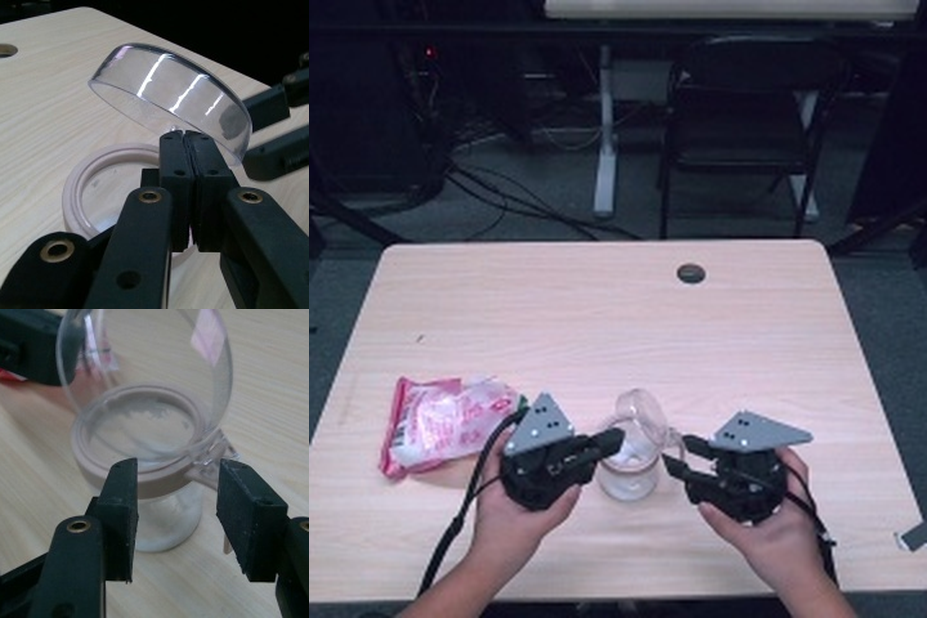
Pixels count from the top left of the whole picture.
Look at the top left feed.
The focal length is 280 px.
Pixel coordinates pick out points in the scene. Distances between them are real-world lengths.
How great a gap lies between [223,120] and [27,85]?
0.329 metres

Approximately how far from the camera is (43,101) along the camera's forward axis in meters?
0.352

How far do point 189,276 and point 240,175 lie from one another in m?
0.127

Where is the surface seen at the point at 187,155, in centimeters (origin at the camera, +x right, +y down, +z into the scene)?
(1.2, 0.0, 9.9)

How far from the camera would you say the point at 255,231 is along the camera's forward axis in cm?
6.2

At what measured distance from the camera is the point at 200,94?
113 mm

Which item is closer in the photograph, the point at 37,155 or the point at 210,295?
the point at 210,295

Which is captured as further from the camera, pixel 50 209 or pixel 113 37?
pixel 113 37

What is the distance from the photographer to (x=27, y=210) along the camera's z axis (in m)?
0.240

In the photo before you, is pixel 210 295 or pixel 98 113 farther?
pixel 98 113

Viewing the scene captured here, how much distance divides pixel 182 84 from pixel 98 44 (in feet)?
1.391

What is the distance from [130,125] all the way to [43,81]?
145mm

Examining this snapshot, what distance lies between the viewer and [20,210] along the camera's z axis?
0.239 m

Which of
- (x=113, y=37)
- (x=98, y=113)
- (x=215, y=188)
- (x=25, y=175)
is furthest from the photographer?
(x=113, y=37)

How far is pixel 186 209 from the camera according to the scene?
0.278 feet

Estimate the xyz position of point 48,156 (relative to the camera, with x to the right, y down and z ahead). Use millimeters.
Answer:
(-108, 2, 287)

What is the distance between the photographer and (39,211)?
240 mm

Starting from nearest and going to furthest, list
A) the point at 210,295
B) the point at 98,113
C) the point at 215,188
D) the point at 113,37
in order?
the point at 215,188
the point at 210,295
the point at 98,113
the point at 113,37

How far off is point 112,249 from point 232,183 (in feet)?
0.136

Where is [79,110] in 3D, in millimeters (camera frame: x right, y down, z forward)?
(-93, -55, 348)

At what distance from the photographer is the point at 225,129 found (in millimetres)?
119

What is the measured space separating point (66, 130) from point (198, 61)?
28.0 cm

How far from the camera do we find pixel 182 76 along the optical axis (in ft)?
0.365
